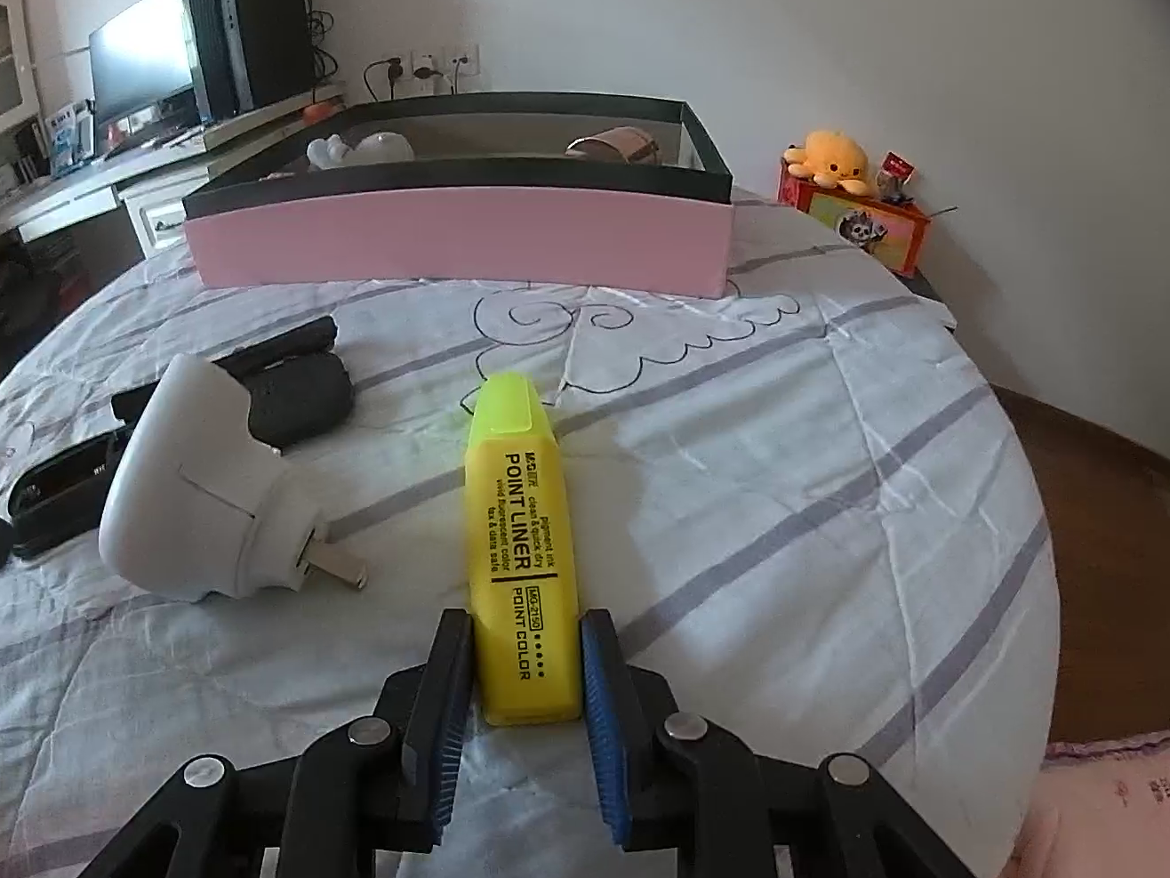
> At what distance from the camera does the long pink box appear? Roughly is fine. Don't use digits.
twenty-three centimetres
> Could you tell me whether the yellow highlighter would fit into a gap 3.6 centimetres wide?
yep
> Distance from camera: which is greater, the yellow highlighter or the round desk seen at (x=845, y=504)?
the round desk
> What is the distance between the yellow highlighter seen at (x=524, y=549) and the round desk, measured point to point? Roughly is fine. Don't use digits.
ten centimetres
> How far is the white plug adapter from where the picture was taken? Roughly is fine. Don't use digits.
eleven centimetres
